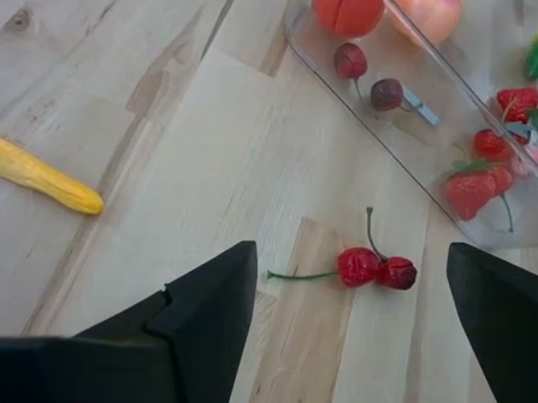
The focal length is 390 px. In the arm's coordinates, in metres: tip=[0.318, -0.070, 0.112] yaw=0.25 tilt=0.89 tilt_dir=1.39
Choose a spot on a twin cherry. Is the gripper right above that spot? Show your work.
Twin cherry: pixel (374, 270)
Spot straight below the gripper: (240, 307)
Error right in the image: about 0.069 m
Error up in the image: about 0.023 m
Image right, in the arm's axes = (cos(yaw), sin(yaw)) = (cos(0.25), sin(0.25)) = (0.969, 0.247)
Image up, in the arm's axes = (-sin(yaw), cos(yaw)) = (-0.247, 0.969)
Move = error right * image right + error up * image up = 0.069 * (0.969, 0.247) + 0.023 * (-0.247, 0.969) = (0.061, 0.039) m
Goal = tip + move = (0.318, -0.070) + (0.061, 0.039) = (0.379, -0.031) m
Length of the move = sqrt(0.061^2 + 0.039^2) = 0.072 m
Lined up (within 0.02 m)? 0.072 >= 0.02, so no
